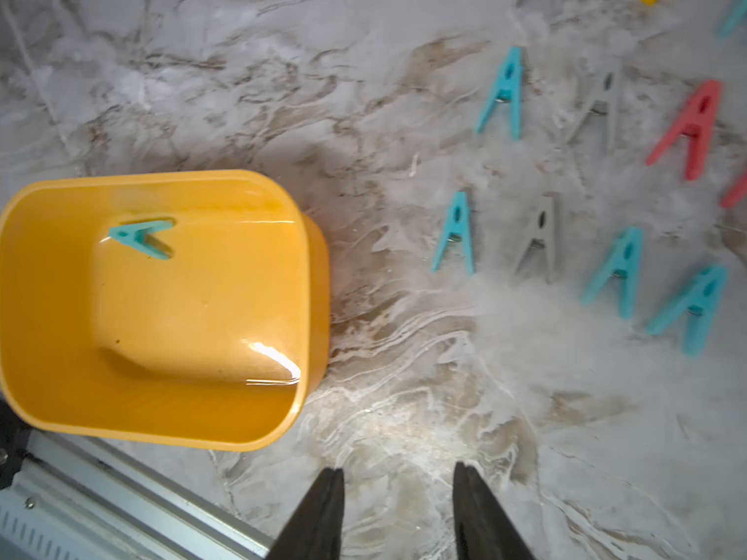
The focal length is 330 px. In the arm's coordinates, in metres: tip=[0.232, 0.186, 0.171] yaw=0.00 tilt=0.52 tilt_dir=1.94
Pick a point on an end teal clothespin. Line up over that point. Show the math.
End teal clothespin: at (507, 89)
Where the gripper would land: (445, 371)
Gap right in the picture ≈ 0.043 m
Gap up in the picture ≈ 0.183 m
Picture right, in the arm's axes = (cos(yaw), sin(yaw)) = (cos(0.00), sin(0.00)) = (1.000, 0.000)
Picture up, in the arm's axes = (-sin(yaw), cos(yaw)) = (0.000, 1.000)
Move = gap right * picture right + gap up * picture up = 0.043 * (1.000, 0.000) + 0.183 * (0.000, 1.000) = (0.043, 0.183) m
Target = tip + move = (0.232, 0.186) + (0.043, 0.183) = (0.275, 0.369) m
Distance to move = sqrt(0.043^2 + 0.183^2) = 0.188 m
Already lined up (within 0.02 m)? 0.188 >= 0.02, so no
